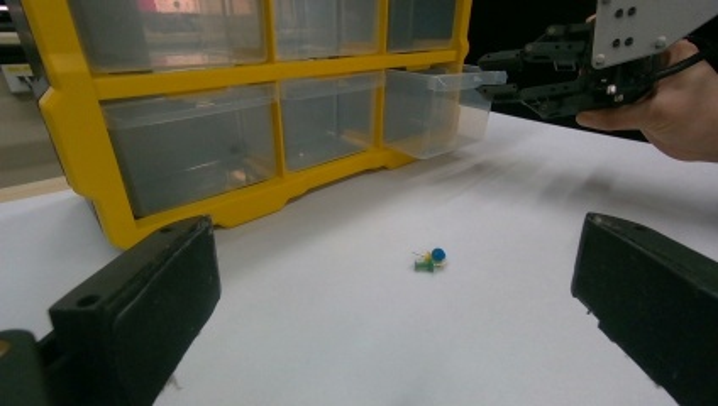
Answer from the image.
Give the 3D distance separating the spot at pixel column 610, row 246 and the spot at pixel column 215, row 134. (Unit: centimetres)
about 26.1 centimeters

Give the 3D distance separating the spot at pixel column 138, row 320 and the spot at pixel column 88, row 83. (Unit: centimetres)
about 19.5 centimeters

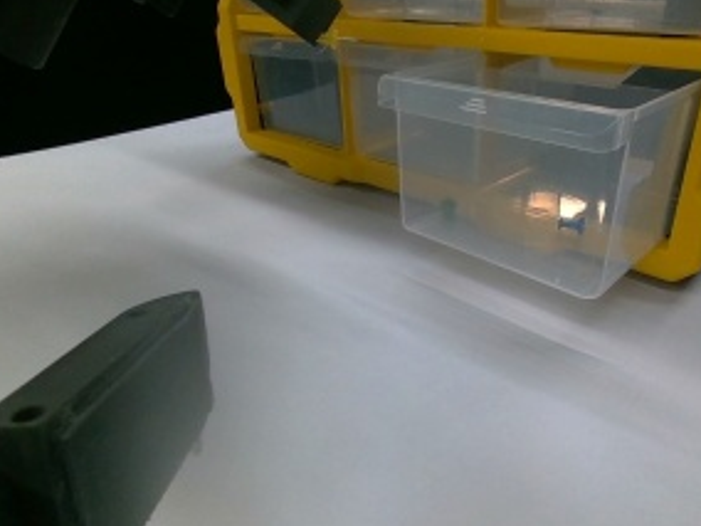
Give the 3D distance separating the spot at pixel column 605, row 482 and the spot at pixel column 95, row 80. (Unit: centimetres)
about 95.0 centimeters

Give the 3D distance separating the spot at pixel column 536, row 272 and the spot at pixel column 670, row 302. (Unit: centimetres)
about 7.6 centimeters

